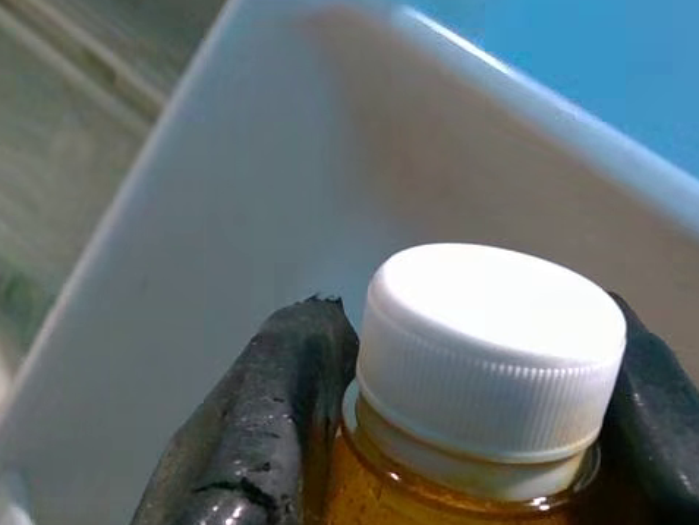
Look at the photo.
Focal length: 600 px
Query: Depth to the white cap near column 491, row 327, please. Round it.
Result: I'd estimate 6 centimeters.
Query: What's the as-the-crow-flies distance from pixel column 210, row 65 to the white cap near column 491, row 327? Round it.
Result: Roughly 13 centimeters.
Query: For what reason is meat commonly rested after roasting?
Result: Resting allows the meat to retain more of its juices when it is carved.
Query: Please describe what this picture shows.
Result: Two dark gripper fingers hold an amber bottle with a ridged white cap in front of a pale, smooth-walled container.
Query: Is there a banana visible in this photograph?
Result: No, there is no banana visible in the photograph.
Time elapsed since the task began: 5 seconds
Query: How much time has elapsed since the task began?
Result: 5 seconds
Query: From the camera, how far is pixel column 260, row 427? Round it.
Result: Approximately 6 centimeters.
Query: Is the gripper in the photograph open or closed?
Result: The gripper is closed around an object.
